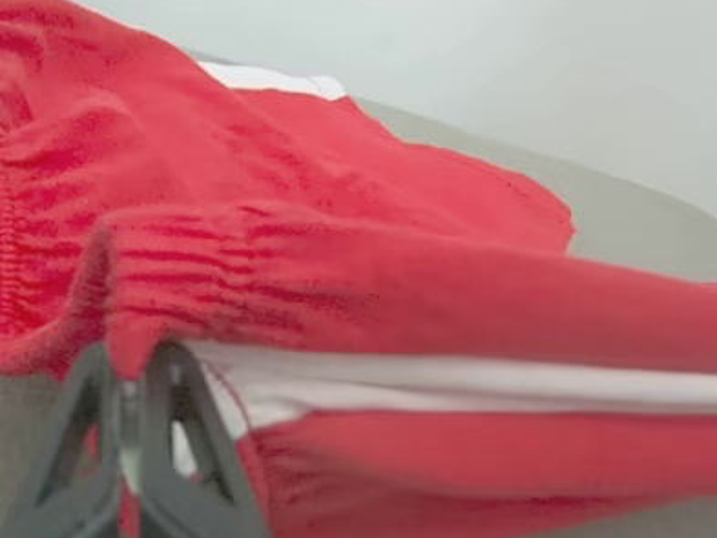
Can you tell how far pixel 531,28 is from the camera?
~0.744 m

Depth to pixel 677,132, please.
~0.878 m

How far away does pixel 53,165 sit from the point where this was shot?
~0.175 m

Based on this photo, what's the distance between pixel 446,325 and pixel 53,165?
~0.087 m

